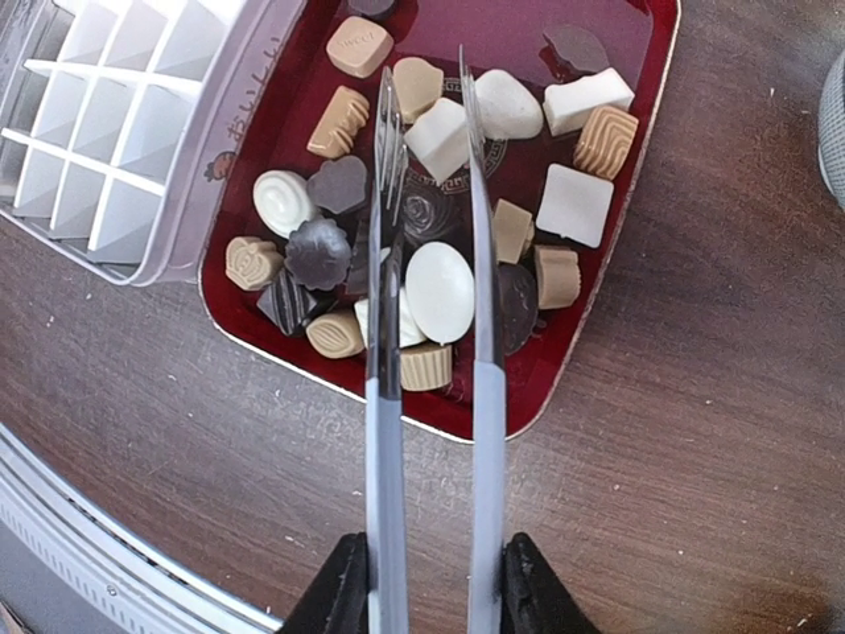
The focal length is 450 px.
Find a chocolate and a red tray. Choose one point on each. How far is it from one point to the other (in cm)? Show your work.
Chocolate: pixel (318, 251), depth ≈ 18.1 cm
Red tray: pixel (499, 32), depth ≈ 17.9 cm
Difference in the image plane ≈ 13.2 cm
Depth difference = 18.1 - 17.9 = 0.2 cm
Distance = sqrt(difference in the image plane^2 + depth difference^2) = sqrt(13.2^2 + 0.2^2) = 13.2 cm
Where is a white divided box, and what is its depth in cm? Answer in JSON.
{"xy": [112, 91], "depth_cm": 17.1}
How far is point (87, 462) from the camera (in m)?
0.24
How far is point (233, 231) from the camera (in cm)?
19.6
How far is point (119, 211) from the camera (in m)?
0.17
